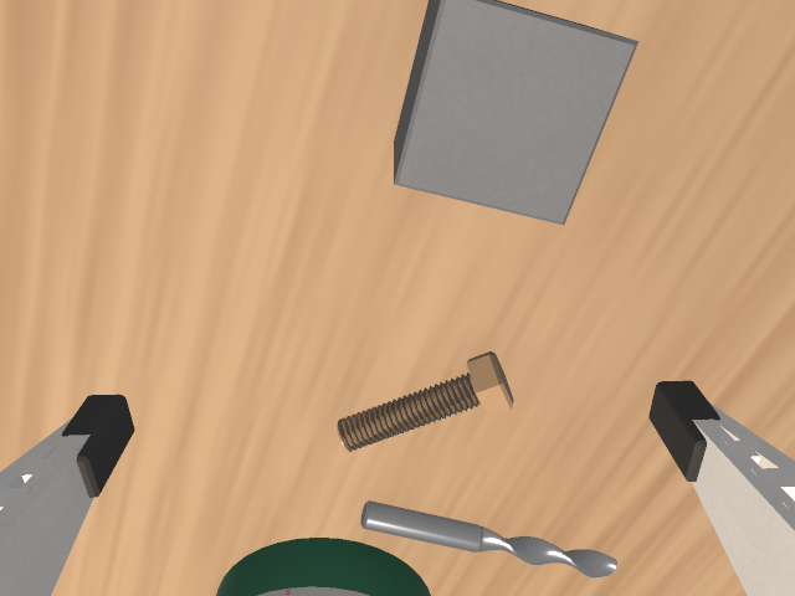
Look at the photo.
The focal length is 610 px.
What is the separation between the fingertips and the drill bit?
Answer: ~7.8 centimetres
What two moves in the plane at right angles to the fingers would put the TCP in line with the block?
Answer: right by 1.6 centimetres, up by 4.5 centimetres
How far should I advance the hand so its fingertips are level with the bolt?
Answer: ~2.8 centimetres
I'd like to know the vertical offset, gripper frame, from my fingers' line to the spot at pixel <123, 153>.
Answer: up by 3.1 centimetres
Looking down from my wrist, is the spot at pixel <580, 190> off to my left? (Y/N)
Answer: N
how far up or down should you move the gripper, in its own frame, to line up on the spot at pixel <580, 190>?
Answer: up by 2.4 centimetres
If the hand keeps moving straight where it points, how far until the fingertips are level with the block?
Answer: ~0.9 centimetres
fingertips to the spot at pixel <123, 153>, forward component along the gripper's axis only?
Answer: ~3.7 centimetres
